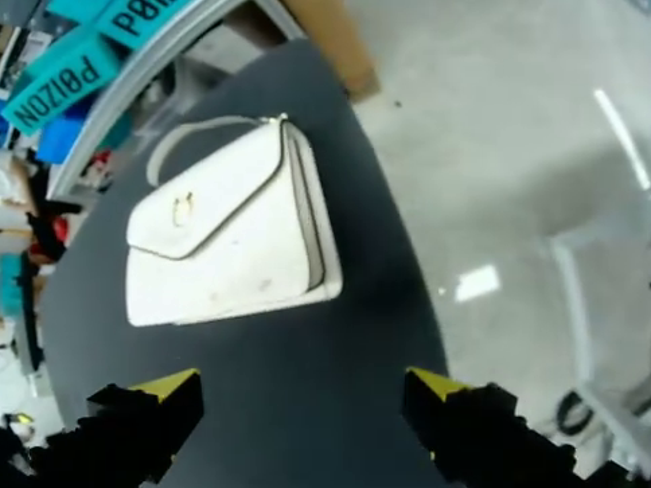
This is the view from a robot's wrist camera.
nearer of the spot at pixel (237,239) and the spot at pixel (459,398) - the spot at pixel (459,398)
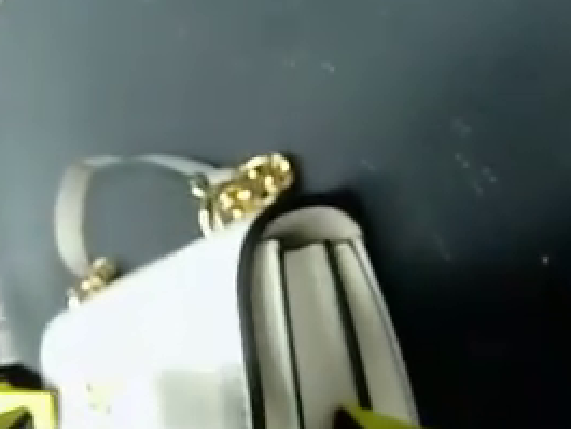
nearer of the spot at pixel (160,89) and the bag seen at (184,419) - the bag seen at (184,419)
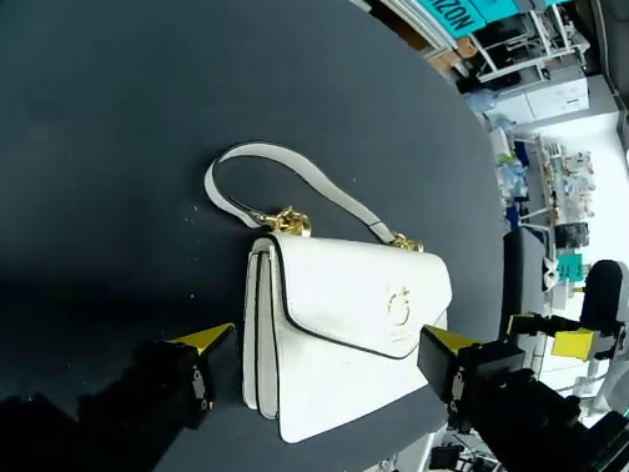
nearer of the spot at pixel (412,310) and the handbag seen at (342,316) - the handbag seen at (342,316)
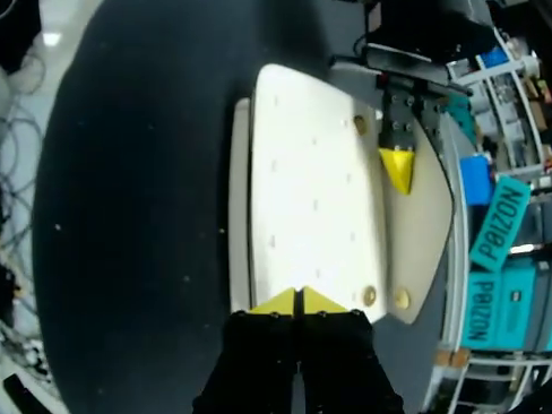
nearer of the beige panel seen at (432,215) and the spot at pixel (460,359) - the beige panel seen at (432,215)
